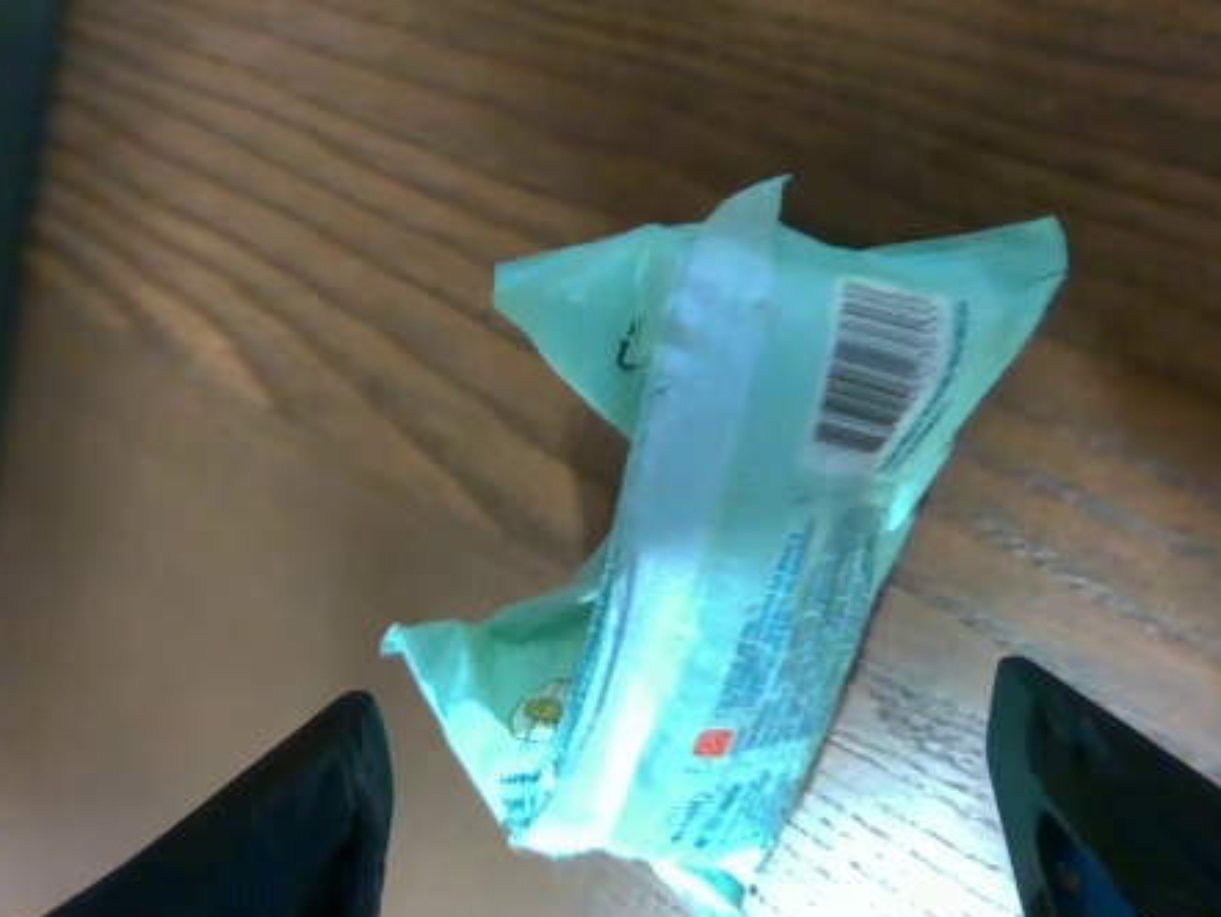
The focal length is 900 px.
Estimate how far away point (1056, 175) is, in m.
0.136
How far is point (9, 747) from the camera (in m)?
0.280
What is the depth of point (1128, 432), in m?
0.132
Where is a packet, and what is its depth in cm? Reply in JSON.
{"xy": [791, 360], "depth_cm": 11.8}
